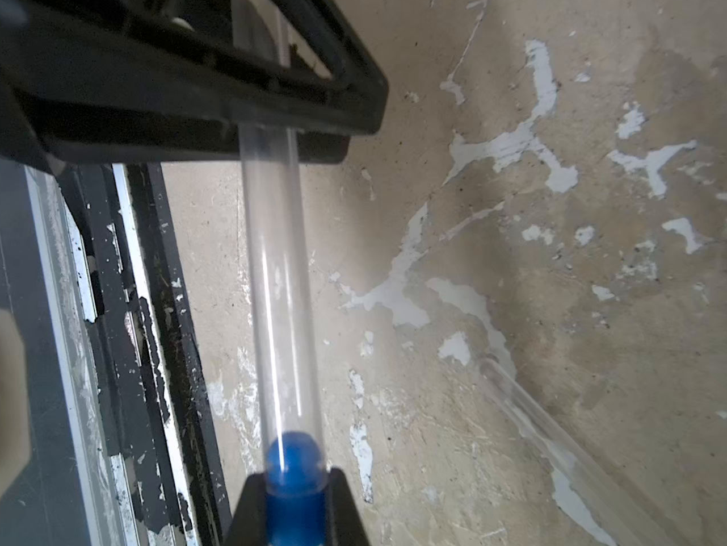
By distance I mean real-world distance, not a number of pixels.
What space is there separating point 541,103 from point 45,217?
1.075 ft

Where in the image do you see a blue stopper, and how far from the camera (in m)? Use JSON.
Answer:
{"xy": [295, 522], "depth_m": 0.080}

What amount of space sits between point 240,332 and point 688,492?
227mm

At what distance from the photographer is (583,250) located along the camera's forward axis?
207mm

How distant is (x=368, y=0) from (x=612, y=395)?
8.93 inches

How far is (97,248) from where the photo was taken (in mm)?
244

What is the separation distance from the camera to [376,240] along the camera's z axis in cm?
22.0

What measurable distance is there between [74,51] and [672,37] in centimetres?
24.4

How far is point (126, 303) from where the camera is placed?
241mm

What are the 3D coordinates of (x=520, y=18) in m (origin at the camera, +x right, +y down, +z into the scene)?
(0.076, -0.119, 0.211)

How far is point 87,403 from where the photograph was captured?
0.242 meters

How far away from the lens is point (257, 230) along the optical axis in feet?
0.311

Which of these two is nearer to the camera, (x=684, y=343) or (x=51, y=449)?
(x=684, y=343)

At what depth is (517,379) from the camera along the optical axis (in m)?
0.209

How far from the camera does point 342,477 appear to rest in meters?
0.089

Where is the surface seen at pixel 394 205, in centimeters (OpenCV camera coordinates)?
(1.5, -3.5, 21.9)

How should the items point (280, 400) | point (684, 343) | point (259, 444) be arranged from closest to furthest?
point (280, 400) → point (684, 343) → point (259, 444)

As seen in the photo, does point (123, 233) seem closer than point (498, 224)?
No
